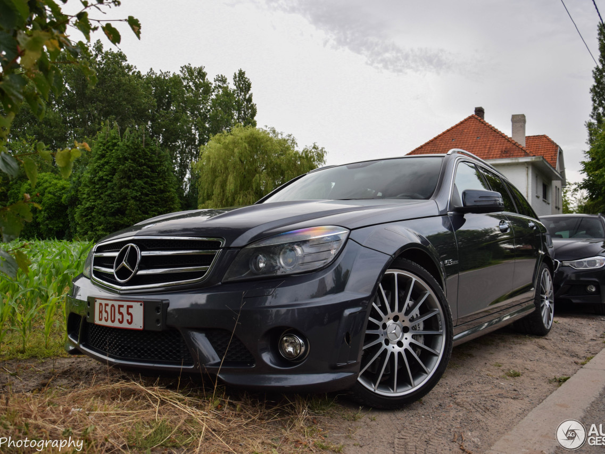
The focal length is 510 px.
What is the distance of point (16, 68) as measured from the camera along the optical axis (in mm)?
1464

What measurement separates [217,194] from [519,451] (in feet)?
92.5

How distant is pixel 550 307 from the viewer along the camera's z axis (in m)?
5.26

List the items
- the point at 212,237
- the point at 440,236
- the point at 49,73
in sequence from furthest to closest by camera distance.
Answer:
the point at 440,236
the point at 212,237
the point at 49,73

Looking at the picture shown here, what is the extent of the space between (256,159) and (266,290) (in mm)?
29110

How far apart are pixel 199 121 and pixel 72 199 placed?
31503 millimetres

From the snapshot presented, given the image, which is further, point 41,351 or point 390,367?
point 41,351

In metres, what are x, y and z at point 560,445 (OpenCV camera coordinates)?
(1.16, 0.98, 2.32)

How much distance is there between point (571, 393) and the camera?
10.00 feet

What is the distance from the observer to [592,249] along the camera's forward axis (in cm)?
685

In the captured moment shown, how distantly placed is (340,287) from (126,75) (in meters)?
49.2

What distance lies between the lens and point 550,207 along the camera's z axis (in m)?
33.9

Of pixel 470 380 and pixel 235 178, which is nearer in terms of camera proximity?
pixel 470 380

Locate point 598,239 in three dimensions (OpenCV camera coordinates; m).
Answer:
(4.18, 0.18, 7.34)

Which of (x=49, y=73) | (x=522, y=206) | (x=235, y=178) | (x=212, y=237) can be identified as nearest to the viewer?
(x=49, y=73)

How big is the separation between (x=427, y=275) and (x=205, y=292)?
1.25 m

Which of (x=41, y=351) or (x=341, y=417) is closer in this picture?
(x=341, y=417)

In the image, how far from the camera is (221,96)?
52614 mm

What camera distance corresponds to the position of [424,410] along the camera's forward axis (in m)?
2.77

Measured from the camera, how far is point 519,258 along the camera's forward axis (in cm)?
433

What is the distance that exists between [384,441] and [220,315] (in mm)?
953

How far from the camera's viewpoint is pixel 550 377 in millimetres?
3540

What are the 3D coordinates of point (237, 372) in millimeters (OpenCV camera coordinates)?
(-290, 650, 2288)
